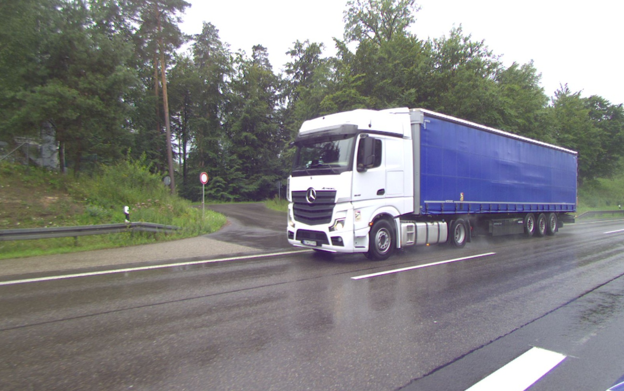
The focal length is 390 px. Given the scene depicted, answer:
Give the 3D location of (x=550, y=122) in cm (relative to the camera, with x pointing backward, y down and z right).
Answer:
(-4069, -730, 2463)

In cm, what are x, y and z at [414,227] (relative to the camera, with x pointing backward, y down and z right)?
(-1088, 85, 286)

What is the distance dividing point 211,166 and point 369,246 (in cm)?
4837

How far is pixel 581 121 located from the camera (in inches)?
2025

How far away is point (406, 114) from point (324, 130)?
2.30m

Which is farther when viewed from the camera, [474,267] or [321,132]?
[321,132]

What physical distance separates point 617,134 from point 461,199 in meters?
61.3

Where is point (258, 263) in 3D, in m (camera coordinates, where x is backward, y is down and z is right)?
(-9.26, 1.54, -1.28)

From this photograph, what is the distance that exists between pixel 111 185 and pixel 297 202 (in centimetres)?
1034

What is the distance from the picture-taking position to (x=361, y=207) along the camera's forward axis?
30.8 feet

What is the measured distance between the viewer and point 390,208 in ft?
33.0

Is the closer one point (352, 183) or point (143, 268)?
point (143, 268)

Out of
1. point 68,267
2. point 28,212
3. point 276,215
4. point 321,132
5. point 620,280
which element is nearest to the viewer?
point 620,280

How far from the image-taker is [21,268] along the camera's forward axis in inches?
330

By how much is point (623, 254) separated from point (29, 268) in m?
15.0

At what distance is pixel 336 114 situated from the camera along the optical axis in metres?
10.4

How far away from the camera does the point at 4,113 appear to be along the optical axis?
1513 cm

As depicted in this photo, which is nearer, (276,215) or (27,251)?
(27,251)

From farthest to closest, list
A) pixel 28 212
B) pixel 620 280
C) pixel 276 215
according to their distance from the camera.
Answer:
pixel 276 215
pixel 28 212
pixel 620 280

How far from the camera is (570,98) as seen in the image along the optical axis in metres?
52.2

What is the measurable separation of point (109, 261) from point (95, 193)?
746 cm

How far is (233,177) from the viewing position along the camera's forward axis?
185 feet

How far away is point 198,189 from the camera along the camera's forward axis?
2227 inches
